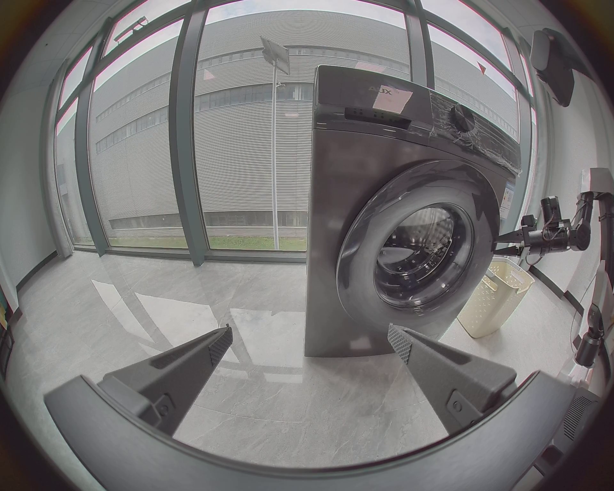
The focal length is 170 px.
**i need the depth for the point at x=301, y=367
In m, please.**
about 0.530 m

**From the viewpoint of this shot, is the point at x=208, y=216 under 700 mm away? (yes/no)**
no

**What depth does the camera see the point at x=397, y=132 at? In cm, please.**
about 23.2 cm

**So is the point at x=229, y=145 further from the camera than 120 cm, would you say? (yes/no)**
no

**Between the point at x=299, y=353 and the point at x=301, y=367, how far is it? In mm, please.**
about 63 mm

